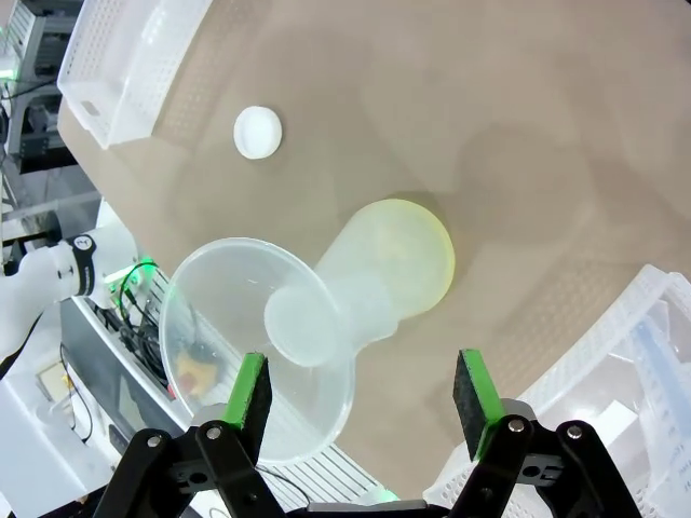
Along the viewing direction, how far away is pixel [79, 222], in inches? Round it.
Roughly 88 inches.
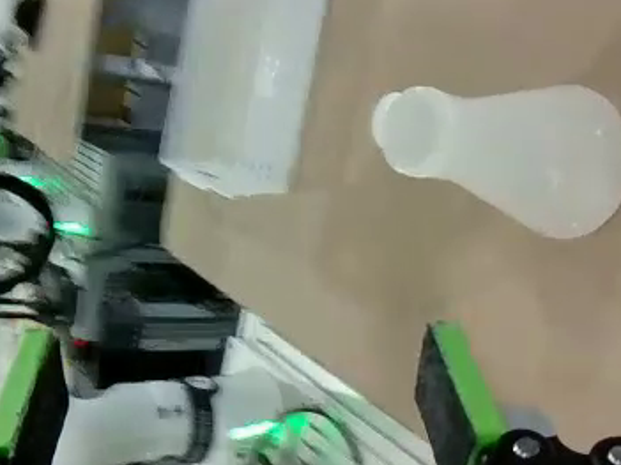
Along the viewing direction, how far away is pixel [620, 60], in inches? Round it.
Roughly 16 inches.
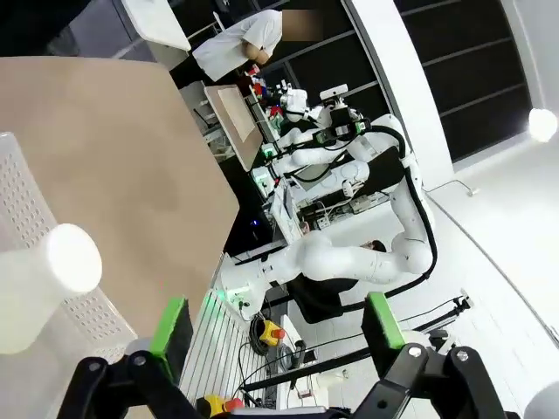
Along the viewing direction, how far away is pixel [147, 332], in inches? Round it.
Roughly 18 inches.
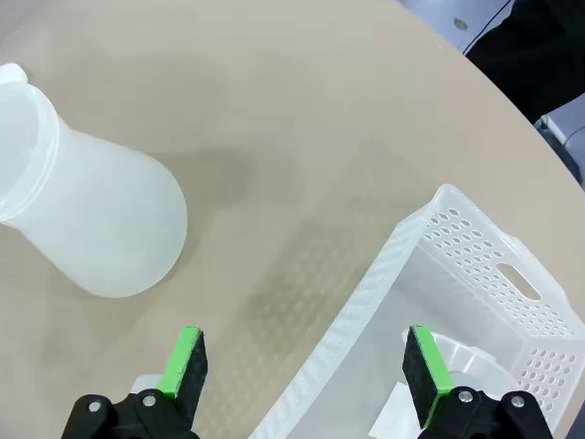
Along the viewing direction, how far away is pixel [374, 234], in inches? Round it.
Roughly 11 inches.
